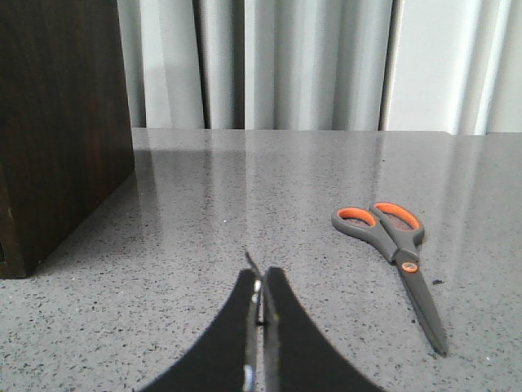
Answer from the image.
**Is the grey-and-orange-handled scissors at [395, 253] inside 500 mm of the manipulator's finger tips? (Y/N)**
Y.

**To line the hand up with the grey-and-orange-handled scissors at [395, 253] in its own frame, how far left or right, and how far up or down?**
Right by 105 mm, then down by 89 mm.

